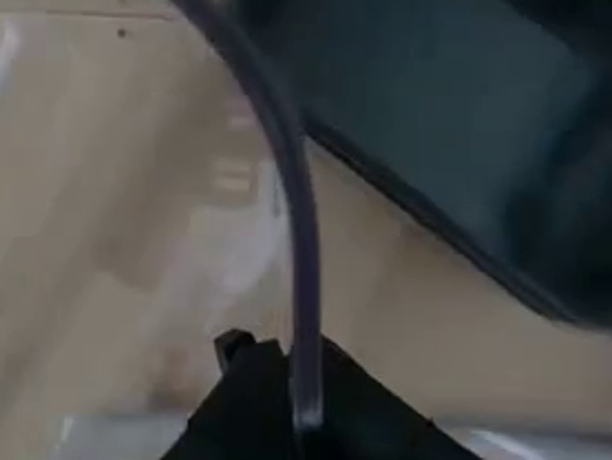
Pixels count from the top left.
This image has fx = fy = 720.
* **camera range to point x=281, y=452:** 7.1 cm
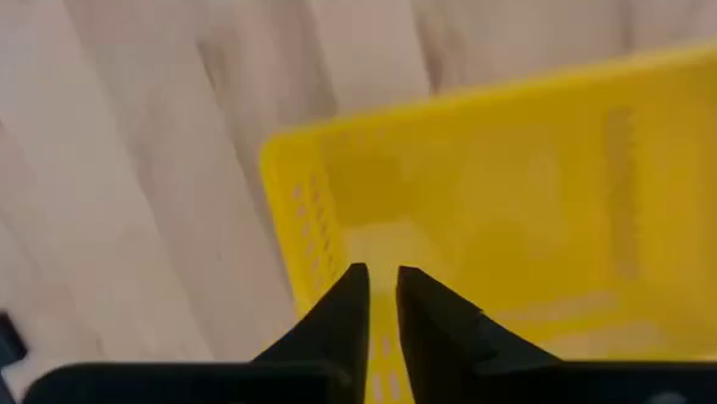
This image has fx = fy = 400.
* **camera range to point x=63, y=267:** 18.6 cm
